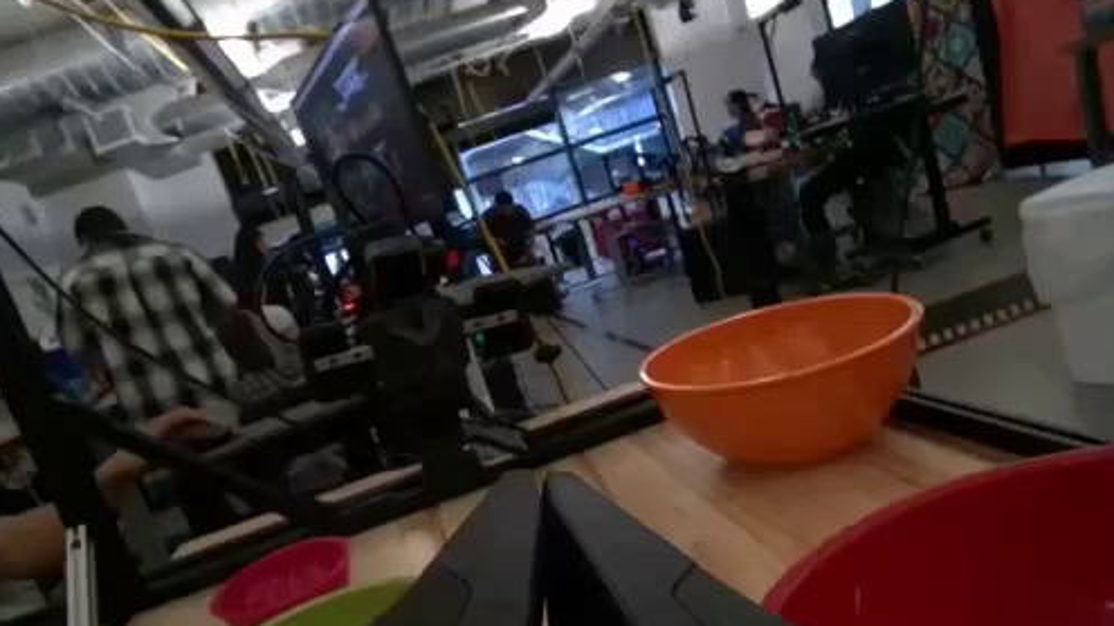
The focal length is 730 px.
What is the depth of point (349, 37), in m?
1.213
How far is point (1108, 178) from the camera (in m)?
2.196
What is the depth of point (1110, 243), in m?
2.130
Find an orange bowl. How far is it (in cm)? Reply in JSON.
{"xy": [780, 382], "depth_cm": 50.3}
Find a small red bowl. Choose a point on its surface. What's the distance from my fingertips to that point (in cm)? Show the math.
Where the fingertips would meet: at (531, 500), depth ≈ 10.9 cm
Small red bowl: at (295, 573), depth ≈ 61.7 cm
Ahead = object depth - fingertip depth = 61.7 - 10.9 = 50.8 cm
Right of the fingertips ≈ -15.1 cm
Down from the fingertips ≈ 14.8 cm
Distance = √(ahead² + right² + down²) = √(50.8² + (-15.1)² + 14.8²) = 55.0 cm
